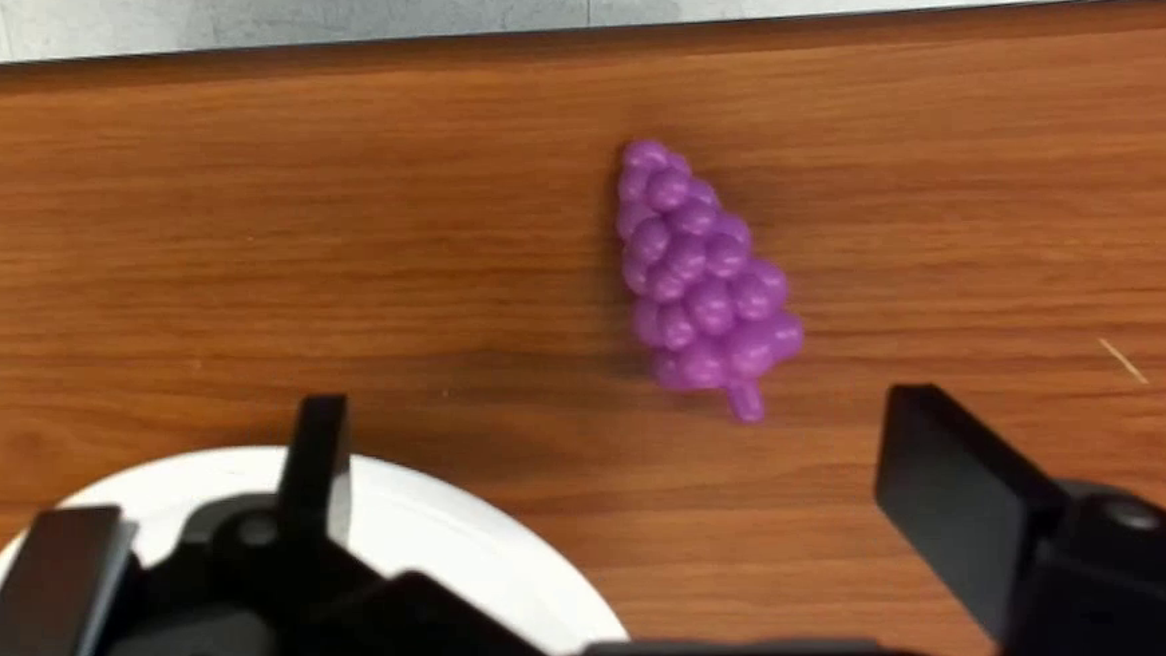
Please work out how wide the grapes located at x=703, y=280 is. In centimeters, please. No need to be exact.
Probably around 3 cm.

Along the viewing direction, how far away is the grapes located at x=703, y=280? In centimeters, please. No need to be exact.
The depth is 25 cm.

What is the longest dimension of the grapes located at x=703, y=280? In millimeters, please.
Estimated 82 mm.

